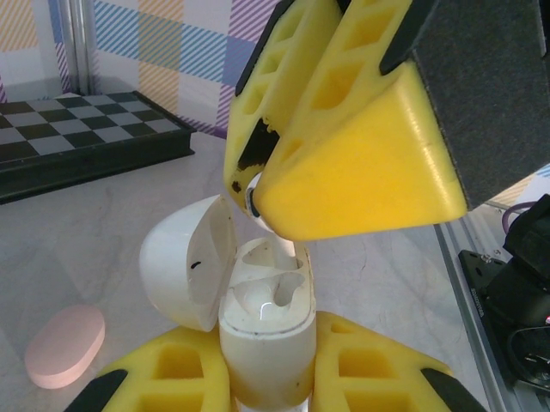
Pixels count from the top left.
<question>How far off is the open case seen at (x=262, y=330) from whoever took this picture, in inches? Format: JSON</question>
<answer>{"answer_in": 2.4}</answer>
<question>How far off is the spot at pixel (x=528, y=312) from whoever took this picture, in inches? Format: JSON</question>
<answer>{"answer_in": 14.2}</answer>
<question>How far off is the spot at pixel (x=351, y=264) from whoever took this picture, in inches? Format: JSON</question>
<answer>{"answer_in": 16.4}</answer>
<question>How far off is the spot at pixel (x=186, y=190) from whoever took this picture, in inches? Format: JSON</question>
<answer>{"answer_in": 18.5}</answer>
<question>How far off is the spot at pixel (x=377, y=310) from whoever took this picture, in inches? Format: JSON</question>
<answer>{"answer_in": 14.4}</answer>
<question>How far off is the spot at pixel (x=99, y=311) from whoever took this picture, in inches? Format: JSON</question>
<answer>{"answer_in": 10.5}</answer>
